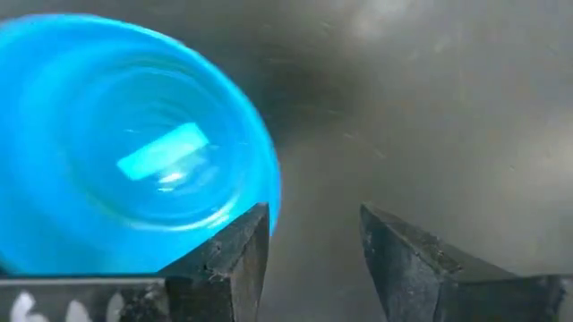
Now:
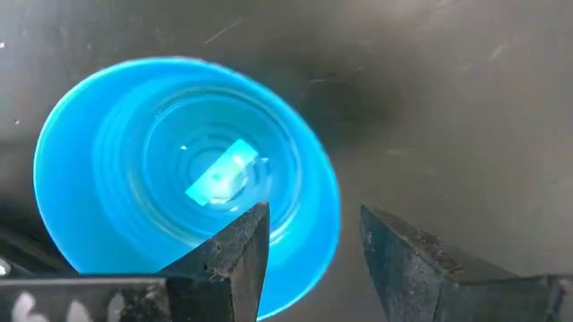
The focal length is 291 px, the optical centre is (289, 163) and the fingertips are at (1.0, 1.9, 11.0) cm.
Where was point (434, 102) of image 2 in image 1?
[384, 89]
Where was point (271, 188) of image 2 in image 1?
[217, 170]
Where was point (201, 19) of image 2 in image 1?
out of view
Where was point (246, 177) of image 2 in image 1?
[195, 158]
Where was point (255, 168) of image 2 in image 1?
[204, 150]
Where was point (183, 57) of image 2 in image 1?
[120, 21]
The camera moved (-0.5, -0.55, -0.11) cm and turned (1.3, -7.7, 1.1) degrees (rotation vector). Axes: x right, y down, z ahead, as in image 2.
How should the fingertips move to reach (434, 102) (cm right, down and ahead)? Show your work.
In image 1: (384, 89)
Lens distortion: small
Without the rotation = (384, 89) rotated by (-1.3, 7.7, -1.1) degrees = (427, 90)
Disparity in y = 90 − 102 = -12 px
Pixels from centre = 90 − 163 = -73 px
Depth = (focal length × move down − pixels from centre × move ahead) / disparity = (291 × (-0.55) − (-73) × (-0.11)) / (-12) = (-160.05 − 8.03) / (-12) = -168.08 / (-12) = 14.0 cm
Right of the camera = (x − centre x) × depth / focal length = (434 − 289) × 14.0 / 291 = 7.0 cm
Down from the camera = (y − centre y) × depth / focal length = (102 − 163) × 14.0 / 291 = -2.9 cm
From the fingertips = (right, down, depth) − fingertips = (7.0, -2.9, 14.0) − (1.0, 1.9, 11.0) = (6.0, -4.8, 3.0) cm
Between the fingers? no
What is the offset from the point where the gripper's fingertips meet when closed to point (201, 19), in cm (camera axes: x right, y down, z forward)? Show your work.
In image 1: out of view, so can't triangulate
Depth by eye ≈ 12.8 cm
Right of the camera = (x − centre x) × depth / focal length = (201 − 289) × 12.8 / 291 = -3.9 cm
Down from the camera = (y − centre y) × depth / focal length = (19 − 163) × 12.8 / 291 = -6.3 cm
From the fingertips = (right, down, depth) − fingertips = (-3.9, -6.3, 12.8) − (1.0, 1.9, 11.0) = (-4.9, -8.2, 1.8) cm
Between the fingers? no
